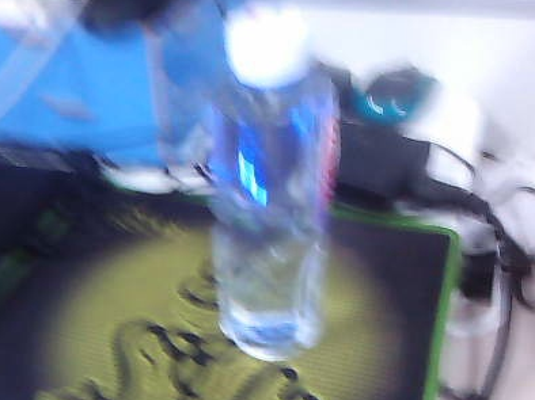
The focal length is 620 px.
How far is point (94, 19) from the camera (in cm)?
45.7
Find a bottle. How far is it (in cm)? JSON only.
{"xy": [274, 109], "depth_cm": 26.1}
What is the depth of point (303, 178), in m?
0.281
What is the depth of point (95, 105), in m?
0.506
